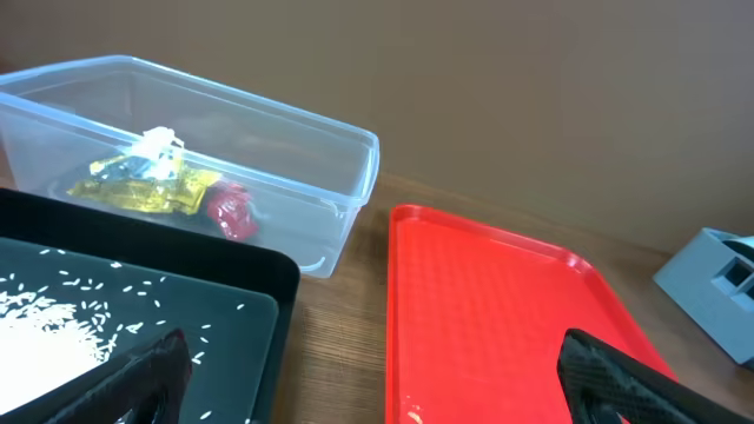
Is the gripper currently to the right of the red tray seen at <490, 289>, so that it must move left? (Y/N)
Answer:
N
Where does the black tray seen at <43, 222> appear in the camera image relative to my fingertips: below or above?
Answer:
above
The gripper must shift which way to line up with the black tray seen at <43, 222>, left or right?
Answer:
left
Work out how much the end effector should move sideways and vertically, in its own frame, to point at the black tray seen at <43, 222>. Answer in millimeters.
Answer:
256 millimeters left / 61 millimeters down
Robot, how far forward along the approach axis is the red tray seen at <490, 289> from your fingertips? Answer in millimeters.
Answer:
about 282 millimeters
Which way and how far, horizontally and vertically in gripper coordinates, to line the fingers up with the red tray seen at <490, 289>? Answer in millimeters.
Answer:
128 millimeters right / 197 millimeters down
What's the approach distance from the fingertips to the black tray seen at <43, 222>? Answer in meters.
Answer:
about 0.19 meters
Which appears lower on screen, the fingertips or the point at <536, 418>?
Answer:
the point at <536, 418>
